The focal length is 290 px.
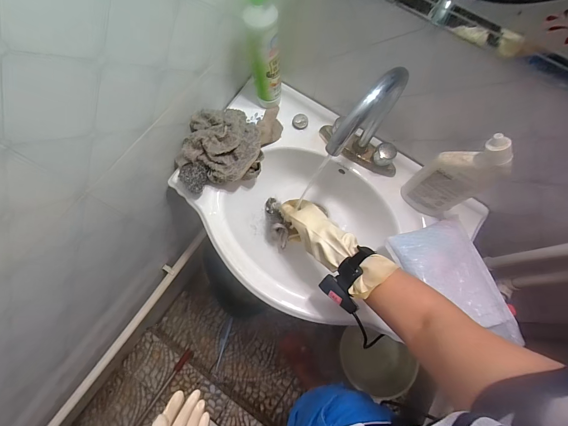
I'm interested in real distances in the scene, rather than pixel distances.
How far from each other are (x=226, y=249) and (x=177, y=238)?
38.2cm

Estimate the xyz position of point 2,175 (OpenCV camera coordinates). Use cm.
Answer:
(-33.1, -4.4, 34.1)

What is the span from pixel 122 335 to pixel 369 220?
0.795m

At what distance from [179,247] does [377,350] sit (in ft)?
2.932

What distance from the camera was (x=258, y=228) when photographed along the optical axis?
66.3 centimetres

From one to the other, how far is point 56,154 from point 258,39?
35.9cm

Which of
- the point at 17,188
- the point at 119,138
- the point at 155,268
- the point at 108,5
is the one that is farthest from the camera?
the point at 155,268

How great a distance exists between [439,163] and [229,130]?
384 mm

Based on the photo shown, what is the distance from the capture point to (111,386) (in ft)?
3.543

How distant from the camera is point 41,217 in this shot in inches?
16.62

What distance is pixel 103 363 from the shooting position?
87.2 cm

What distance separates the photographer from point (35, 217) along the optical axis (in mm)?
412

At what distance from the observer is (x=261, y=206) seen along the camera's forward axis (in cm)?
68.7

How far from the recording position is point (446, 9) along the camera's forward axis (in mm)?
428

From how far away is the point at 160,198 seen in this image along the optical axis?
2.170ft

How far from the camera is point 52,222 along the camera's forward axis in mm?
443

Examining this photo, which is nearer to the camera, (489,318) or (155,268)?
(489,318)

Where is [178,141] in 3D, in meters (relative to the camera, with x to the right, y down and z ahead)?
(-0.217, -0.148, 0.599)

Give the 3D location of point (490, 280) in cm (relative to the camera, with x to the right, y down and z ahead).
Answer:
(38.1, 12.4, 53.5)

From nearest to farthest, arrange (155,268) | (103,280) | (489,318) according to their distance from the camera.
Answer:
(489,318)
(103,280)
(155,268)

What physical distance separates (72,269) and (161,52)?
17.20 inches

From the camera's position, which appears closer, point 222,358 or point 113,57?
point 113,57
